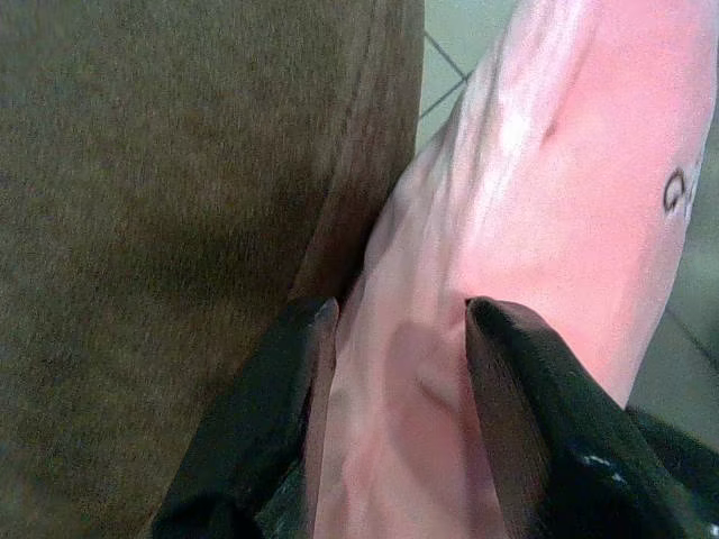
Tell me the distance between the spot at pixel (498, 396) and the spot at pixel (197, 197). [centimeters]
approximately 10.1 centimetres
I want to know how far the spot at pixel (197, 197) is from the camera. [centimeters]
approximately 13.6 centimetres
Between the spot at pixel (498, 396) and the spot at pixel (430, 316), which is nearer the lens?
the spot at pixel (498, 396)
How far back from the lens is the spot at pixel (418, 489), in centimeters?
approximately 11.1 centimetres
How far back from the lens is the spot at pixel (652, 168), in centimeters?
approximately 13.2 centimetres
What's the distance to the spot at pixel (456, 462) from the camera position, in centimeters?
approximately 10.8 centimetres
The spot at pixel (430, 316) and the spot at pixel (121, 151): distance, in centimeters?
approximately 10.0 centimetres
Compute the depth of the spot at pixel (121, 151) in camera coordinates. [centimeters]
approximately 13.2 centimetres
